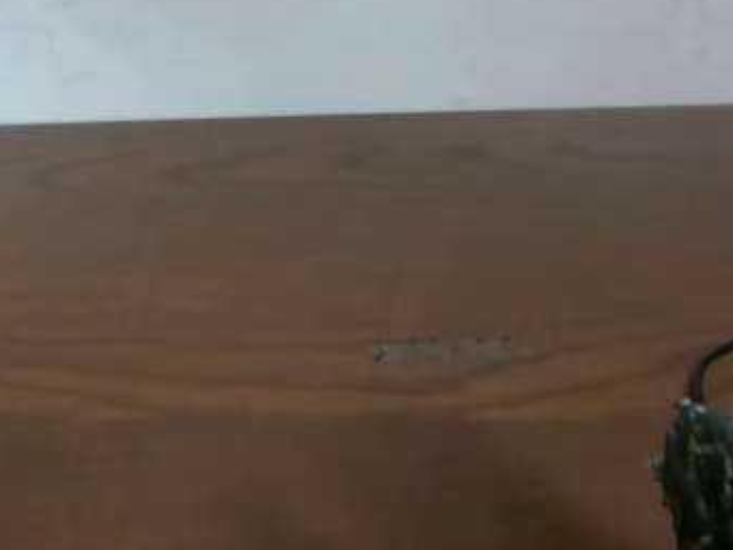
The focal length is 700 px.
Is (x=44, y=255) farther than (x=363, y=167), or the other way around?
(x=363, y=167)

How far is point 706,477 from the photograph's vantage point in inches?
3.60

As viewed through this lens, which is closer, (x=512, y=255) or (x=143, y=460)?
(x=143, y=460)

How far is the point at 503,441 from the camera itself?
316mm

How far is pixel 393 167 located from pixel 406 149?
3.1 cm

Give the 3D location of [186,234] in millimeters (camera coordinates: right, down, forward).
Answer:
(-119, -27, 452)

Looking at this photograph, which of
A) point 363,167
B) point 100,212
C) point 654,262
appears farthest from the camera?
point 363,167

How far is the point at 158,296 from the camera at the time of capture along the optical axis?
0.398 metres

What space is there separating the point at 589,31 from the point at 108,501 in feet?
1.638

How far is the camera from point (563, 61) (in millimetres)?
586

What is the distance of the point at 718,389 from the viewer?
1.123ft

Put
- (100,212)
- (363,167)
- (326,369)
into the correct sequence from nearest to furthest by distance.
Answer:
1. (326,369)
2. (100,212)
3. (363,167)

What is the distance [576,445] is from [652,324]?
0.323 ft

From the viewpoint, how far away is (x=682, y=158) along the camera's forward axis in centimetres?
53.3

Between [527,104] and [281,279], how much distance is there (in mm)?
308

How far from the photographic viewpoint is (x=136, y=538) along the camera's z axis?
0.273 meters

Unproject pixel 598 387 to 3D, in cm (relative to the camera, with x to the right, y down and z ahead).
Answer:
(10.7, 5.2, 34.2)

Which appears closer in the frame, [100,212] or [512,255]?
[512,255]

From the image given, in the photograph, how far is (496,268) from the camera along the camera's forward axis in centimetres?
42.0

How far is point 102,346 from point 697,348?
11.94 inches

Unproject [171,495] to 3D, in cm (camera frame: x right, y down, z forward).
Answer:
(-8.1, 9.1, 28.9)

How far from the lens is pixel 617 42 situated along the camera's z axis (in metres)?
0.579
